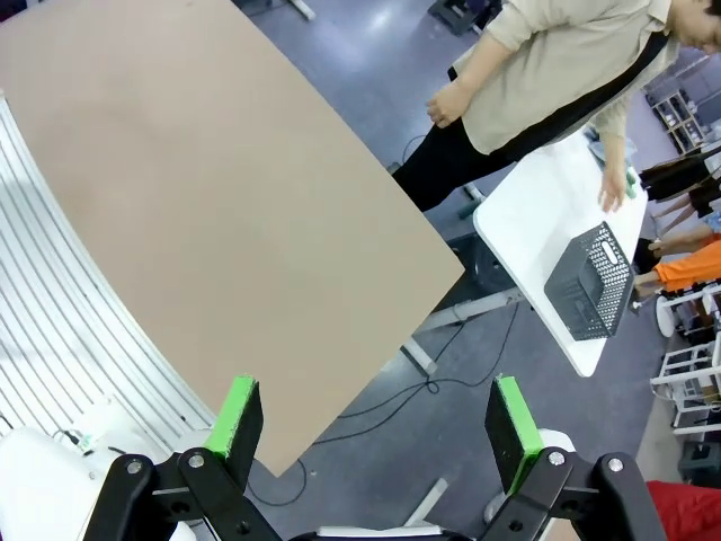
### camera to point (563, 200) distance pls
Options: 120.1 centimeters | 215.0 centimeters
120.1 centimeters

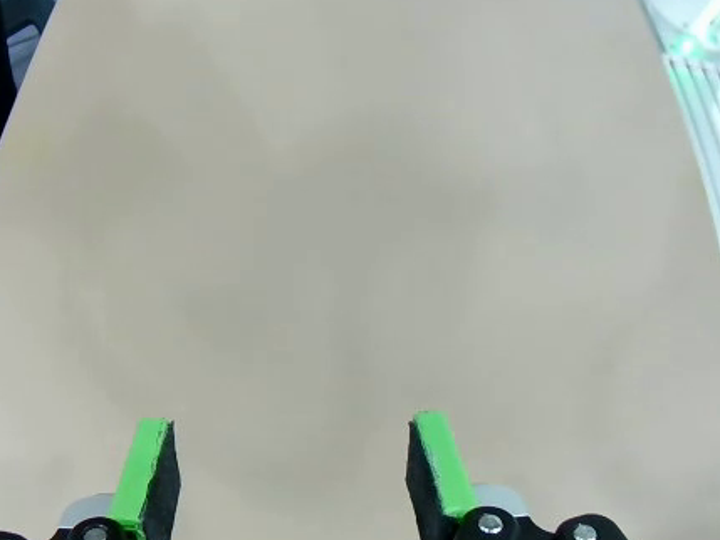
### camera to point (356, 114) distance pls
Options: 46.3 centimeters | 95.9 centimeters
46.3 centimeters

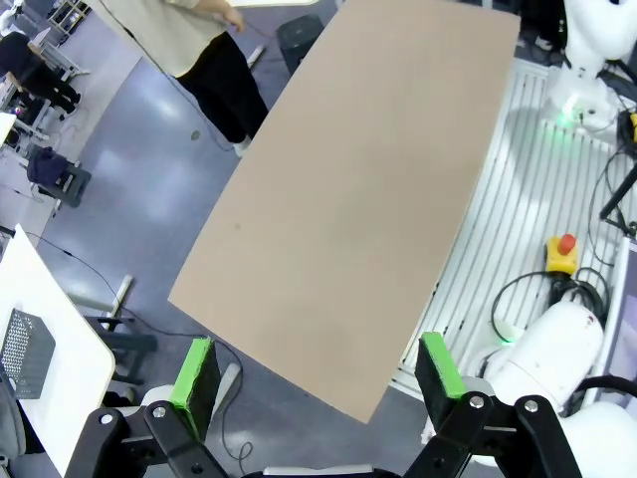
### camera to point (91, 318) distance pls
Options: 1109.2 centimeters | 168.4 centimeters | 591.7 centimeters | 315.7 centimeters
168.4 centimeters

